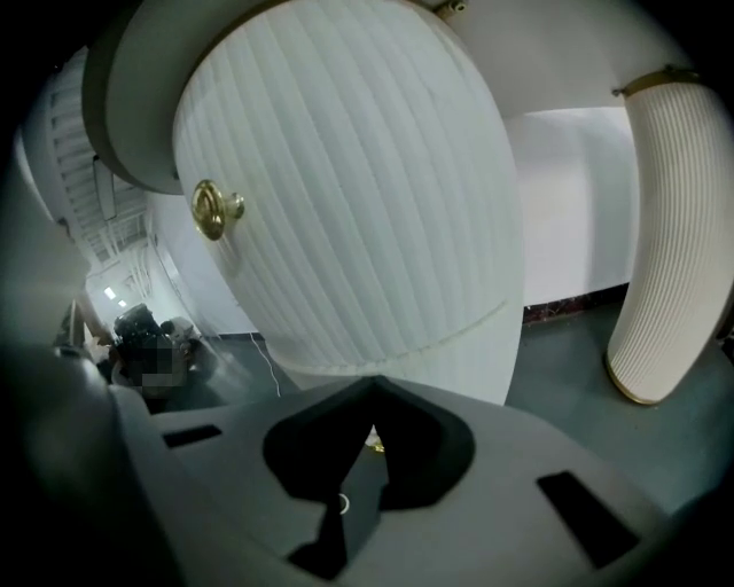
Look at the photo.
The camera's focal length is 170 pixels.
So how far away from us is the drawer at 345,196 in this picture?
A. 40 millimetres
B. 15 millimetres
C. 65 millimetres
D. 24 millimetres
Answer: C
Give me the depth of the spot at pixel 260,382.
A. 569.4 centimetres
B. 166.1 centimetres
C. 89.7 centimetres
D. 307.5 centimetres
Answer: C
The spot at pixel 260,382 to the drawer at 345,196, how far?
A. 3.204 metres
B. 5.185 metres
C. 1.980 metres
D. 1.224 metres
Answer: D
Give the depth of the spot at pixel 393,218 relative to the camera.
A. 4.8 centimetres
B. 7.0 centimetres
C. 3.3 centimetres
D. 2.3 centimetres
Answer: B
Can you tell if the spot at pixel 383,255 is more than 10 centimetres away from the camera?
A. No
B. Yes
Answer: A
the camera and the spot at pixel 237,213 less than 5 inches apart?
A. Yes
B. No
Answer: A
